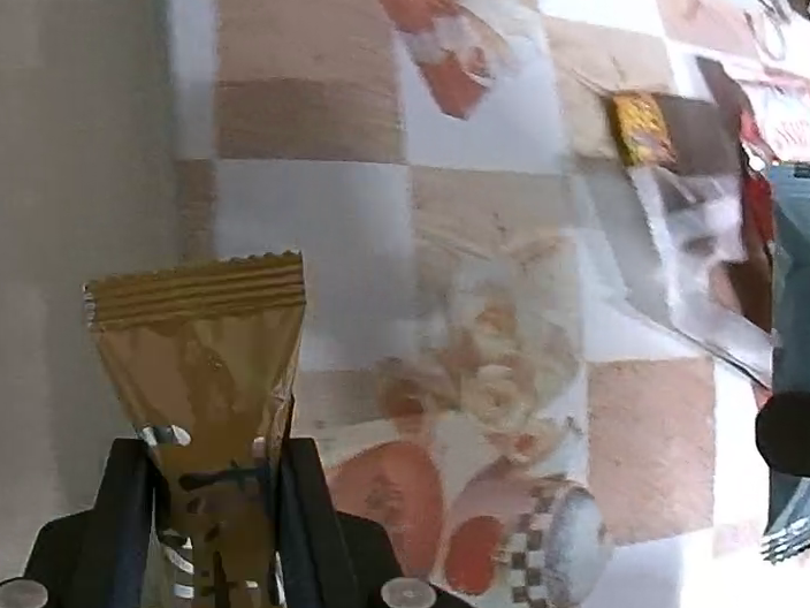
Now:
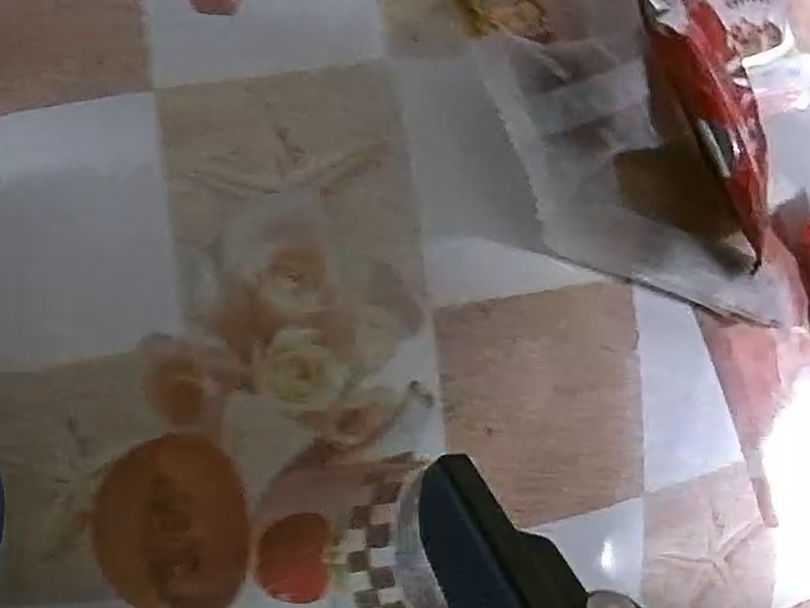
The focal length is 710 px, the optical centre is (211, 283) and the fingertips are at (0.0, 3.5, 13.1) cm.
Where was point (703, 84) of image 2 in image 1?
[774, 217]
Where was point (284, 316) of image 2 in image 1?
[487, 354]
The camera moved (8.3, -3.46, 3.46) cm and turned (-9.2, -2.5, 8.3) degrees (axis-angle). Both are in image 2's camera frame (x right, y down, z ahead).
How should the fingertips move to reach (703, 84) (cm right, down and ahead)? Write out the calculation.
Match in image 1: (774, 217)
Lens distortion: too large to triangulate
Depth by eye ≈ 15.2 cm
Right of the camera ≈ 13.2 cm
Down from the camera ≈ -5.3 cm
From the fingertips = (right, down, depth) - fingertips = (13.2, -5.3, 15.2) - (0.0, 3.5, 13.1) = (13.2, -8.8, 2.1) cm
Between the fingers? no
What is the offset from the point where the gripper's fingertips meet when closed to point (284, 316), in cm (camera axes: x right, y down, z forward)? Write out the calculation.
Match in image 1: (487, 354)
Lens distortion: too large to triangulate
Depth by eye ≈ 18.5 cm
Right of the camera = (x - centre x) · depth / focal length = (284 - 211) · 18.5 / 710 = 1.9 cm
Down from the camera = (y - centre y) · depth / focal length = (316 - 283) · 18.5 / 710 = 0.9 cm
From the fingertips = (right, down, depth) - fingertips = (1.9, 0.9, 18.5) - (0.0, 3.5, 13.1) = (1.9, -2.6, 5.4) cm
Between the fingers? no
